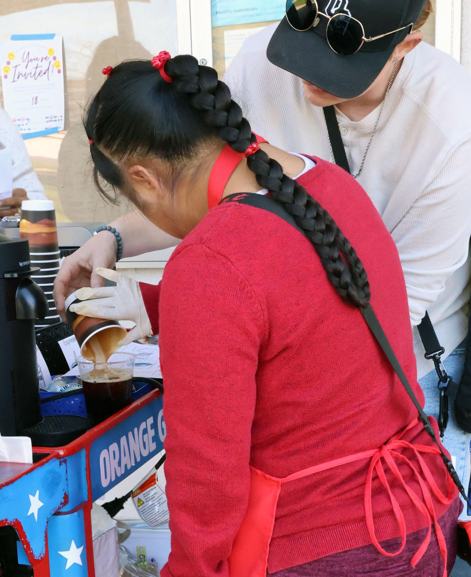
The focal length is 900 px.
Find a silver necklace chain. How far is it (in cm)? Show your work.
Pixel: (375, 126)
Edges: (352, 175), (396, 60)
Span in the image = √((396 - 352)² + (175 - 60)²) = 123 px
Actual span ≈ 22.0 cm
Depth = focal length · actual span / span in the image = 900 · 22.0 / 123 = 161.0 cm
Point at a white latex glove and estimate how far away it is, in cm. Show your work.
Pixel: (115, 303)
Edges: (79, 288), (151, 326)
Span in the image = √((151 - 79)² + (326 - 288)²) = 81 px
Actual span ≈ 12.9 cm
Depth = focal length · actual span / span in the image = 900 · 12.9 / 81 = 143.3 cm
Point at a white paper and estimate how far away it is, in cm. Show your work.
Pixel: (141, 362)
Edges: (66, 357), (158, 360)
Span in the image = √((158 - 66)² + (360 - 357)²) = 92 px
Actual span ≈ 17.1 cm
Depth = focal length · actual span / span in the image = 900 · 17.1 / 92 = 167.3 cm
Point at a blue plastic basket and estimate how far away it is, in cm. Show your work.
Pixel: (78, 400)
Edges: (41, 407), (153, 387)
Span in the image = √((153 - 41)² + (407 - 387)²) = 114 px
Actual span ≈ 17.9 cm
Depth = focal length · actual span / span in the image = 900 · 17.9 / 114 = 141.3 cm
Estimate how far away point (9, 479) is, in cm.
117.7
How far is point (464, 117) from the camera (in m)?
1.52
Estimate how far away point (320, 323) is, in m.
1.16
